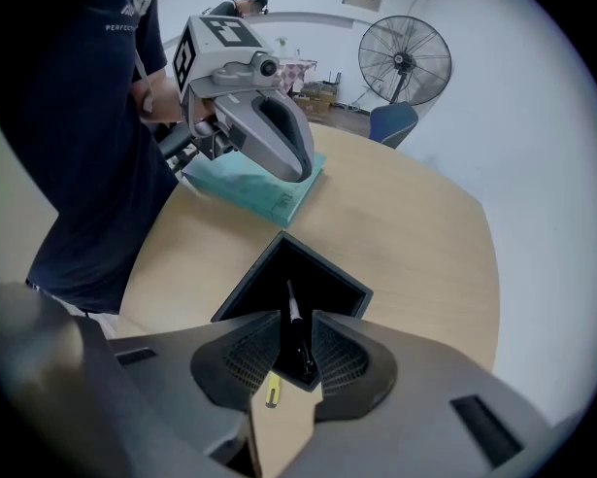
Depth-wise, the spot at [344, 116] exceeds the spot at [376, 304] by 157 centimetres.
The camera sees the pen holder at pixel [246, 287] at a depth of 10 centimetres.
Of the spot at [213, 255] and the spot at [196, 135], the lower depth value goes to the spot at [196, 135].
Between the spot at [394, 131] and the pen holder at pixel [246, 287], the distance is 81 centimetres.
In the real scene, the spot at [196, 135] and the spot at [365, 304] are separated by 23 centimetres, point to point.
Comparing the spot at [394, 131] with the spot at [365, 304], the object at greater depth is the spot at [394, 131].
